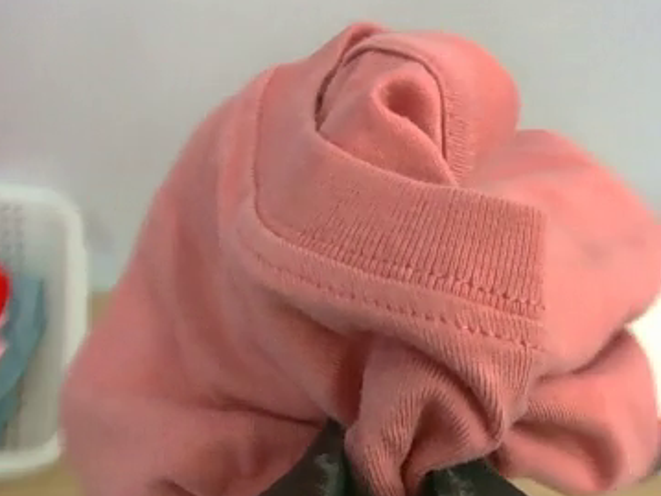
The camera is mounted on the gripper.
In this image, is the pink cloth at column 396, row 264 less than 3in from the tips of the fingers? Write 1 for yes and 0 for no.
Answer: 1
